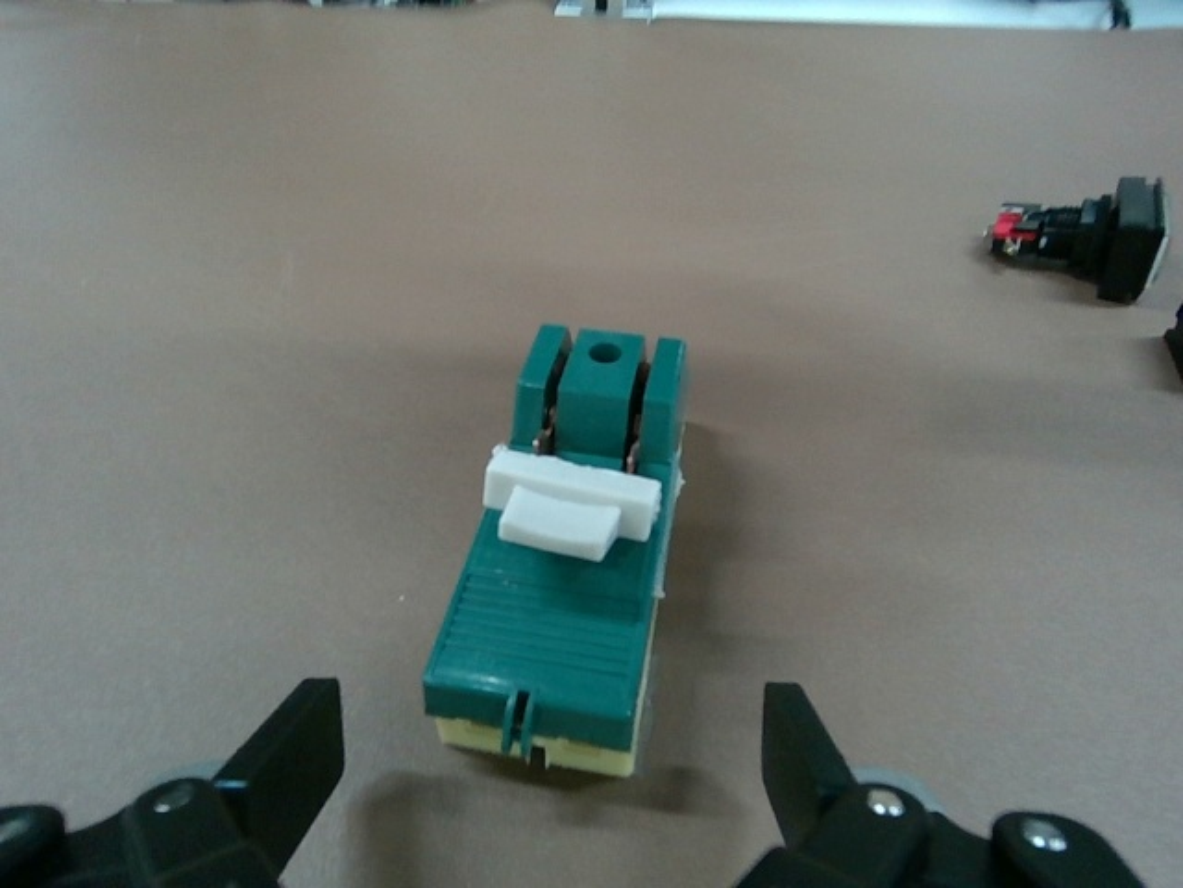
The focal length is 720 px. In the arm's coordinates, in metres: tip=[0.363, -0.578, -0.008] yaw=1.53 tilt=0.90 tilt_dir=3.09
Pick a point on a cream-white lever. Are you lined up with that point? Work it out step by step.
Cream-white lever: pixel (568, 505)
Where the gripper would land if lowered straight down: (552, 723)
Gap right in the image ≈ 0.005 m
Gap up in the image ≈ 0.026 m
Image right, in the arm's axes = (cos(yaw), sin(yaw)) = (cos(1.53), sin(1.53)) = (0.041, 0.999)
Image up, in the arm's axes = (-sin(yaw), cos(yaw)) = (-0.999, 0.041)
Move = gap right × image right + gap up × image up = 0.005 × (0.041, 0.999) + 0.026 × (-0.999, 0.041) = (-0.026, 0.006) m
Target = tip + move = (0.363, -0.578) + (-0.026, 0.006) = (0.337, -0.572) m
Length of the move = √((-0.026)² + 0.006²) = 0.027 m
Lined up (within 0.02 m)? 0.027 ≥ 0.02, so no
